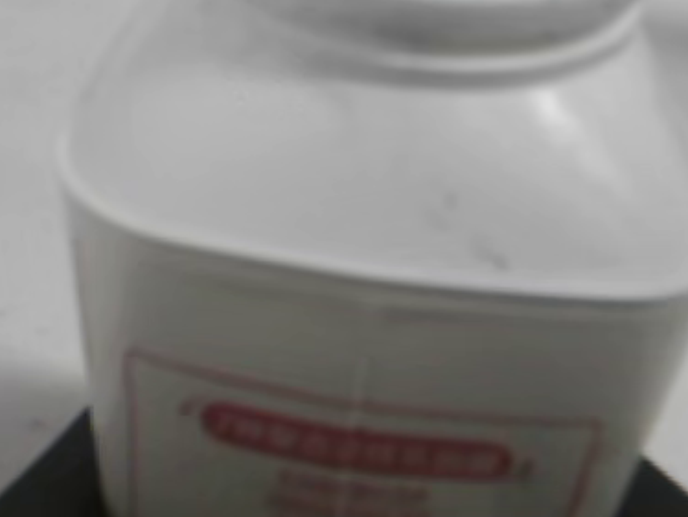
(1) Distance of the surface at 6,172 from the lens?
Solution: 202 mm.
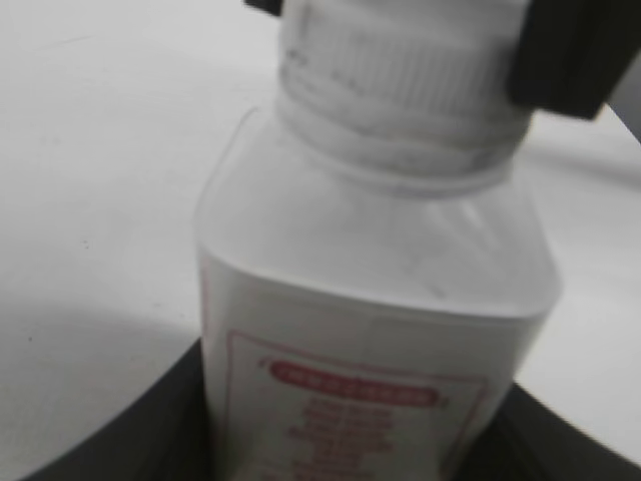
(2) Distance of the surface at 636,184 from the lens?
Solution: 339 mm.
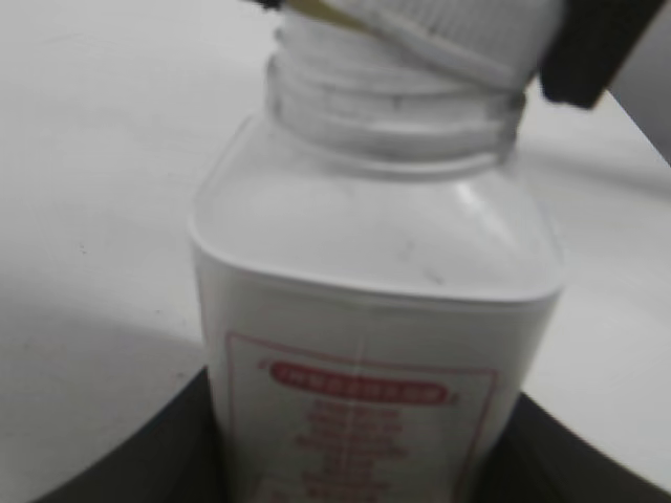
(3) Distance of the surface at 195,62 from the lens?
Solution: 337 mm.
